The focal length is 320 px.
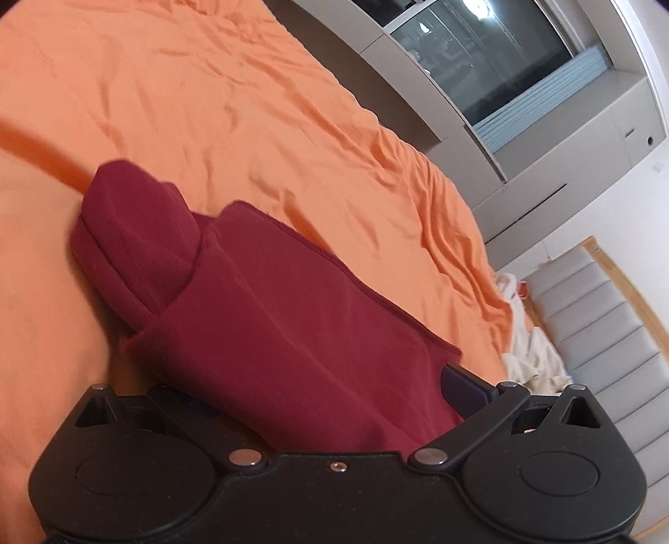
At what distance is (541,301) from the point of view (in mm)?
1340

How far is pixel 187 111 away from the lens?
0.333 metres

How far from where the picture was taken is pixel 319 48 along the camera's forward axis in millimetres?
1458

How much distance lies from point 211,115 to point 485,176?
173.8cm

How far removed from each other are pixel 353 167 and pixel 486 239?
1547 mm

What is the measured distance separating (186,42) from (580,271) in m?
1.783

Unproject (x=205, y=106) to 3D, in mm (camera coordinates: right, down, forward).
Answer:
(-182, -236, 378)

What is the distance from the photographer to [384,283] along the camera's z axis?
0.475 metres

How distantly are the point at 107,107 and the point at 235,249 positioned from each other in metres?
0.209

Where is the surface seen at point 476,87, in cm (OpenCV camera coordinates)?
(115.5, -154.1, 209.3)

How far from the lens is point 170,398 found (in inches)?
3.24

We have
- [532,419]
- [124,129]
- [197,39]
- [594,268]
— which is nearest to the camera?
[532,419]

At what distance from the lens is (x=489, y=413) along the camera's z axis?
75 mm

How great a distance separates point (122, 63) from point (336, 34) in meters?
1.450

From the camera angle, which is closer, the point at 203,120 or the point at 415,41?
the point at 203,120

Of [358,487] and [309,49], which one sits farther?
[309,49]

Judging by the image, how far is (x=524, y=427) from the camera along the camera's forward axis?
80mm

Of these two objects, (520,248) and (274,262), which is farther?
(520,248)

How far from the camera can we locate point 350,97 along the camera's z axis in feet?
2.840

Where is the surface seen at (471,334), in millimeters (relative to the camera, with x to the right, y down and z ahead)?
(284, 128, 607)

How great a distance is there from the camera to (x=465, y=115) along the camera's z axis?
2.212m

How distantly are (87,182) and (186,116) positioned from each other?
0.804ft

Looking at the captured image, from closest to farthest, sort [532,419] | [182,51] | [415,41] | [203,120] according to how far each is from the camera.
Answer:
1. [532,419]
2. [203,120]
3. [182,51]
4. [415,41]
